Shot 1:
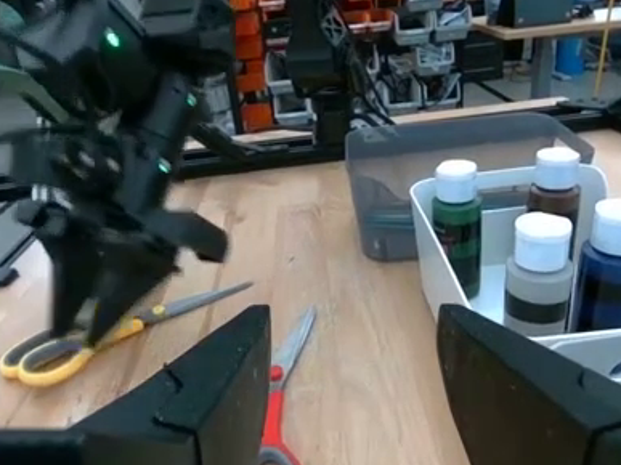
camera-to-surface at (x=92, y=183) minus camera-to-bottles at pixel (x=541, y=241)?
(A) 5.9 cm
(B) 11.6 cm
(A)
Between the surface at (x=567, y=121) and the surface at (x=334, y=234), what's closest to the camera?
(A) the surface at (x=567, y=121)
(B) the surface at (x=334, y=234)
(B)
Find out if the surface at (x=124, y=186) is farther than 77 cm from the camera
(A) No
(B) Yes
(A)
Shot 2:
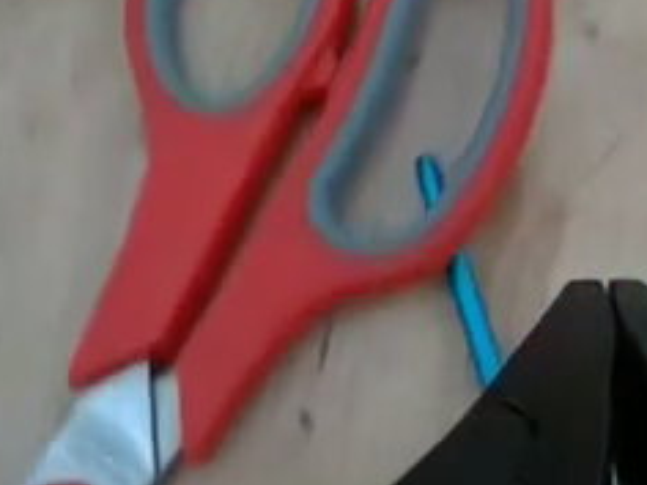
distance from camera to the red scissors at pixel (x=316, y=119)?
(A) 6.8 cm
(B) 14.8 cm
(B)
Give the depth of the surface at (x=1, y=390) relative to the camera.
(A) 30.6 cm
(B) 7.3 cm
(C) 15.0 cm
(C)
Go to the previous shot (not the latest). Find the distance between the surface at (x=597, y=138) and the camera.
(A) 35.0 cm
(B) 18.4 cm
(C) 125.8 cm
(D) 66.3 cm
(D)
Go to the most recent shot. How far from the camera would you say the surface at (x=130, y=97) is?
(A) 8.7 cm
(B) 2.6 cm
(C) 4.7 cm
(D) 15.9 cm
(D)
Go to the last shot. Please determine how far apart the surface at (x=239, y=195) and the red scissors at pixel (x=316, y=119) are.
1.8 cm
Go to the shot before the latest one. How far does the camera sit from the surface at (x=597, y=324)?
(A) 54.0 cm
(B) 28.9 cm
(B)
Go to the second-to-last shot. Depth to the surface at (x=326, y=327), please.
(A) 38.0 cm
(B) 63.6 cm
(A)
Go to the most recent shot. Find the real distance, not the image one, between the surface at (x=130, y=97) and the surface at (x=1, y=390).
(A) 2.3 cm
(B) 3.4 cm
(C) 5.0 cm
(C)
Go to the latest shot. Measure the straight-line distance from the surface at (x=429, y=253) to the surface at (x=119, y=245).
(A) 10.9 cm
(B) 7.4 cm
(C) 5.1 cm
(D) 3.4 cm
(C)
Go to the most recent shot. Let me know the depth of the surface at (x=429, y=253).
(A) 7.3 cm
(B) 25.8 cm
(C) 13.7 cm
(C)
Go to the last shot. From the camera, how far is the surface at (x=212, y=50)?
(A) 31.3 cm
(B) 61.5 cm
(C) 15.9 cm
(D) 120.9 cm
(C)
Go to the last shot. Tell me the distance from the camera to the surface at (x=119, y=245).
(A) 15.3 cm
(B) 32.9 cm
(A)
